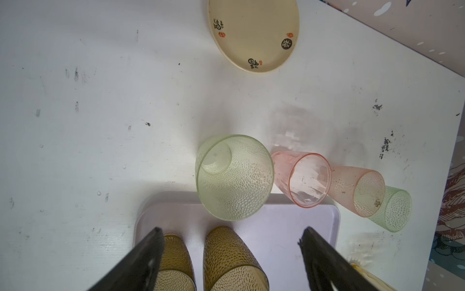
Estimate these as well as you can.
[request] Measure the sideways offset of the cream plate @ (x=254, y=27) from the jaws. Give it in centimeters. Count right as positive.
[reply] 3.7
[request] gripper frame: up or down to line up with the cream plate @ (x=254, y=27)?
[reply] up
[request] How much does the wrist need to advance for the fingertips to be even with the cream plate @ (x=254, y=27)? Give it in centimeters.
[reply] 24.9
